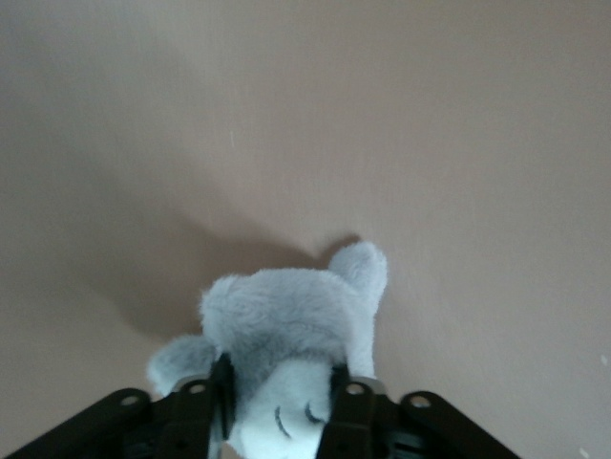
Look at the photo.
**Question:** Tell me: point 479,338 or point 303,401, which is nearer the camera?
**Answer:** point 303,401

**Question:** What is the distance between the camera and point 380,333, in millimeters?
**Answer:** 195

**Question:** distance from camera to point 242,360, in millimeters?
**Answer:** 135

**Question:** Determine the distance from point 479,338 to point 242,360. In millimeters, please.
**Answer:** 142

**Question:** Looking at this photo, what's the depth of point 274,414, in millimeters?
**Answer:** 129

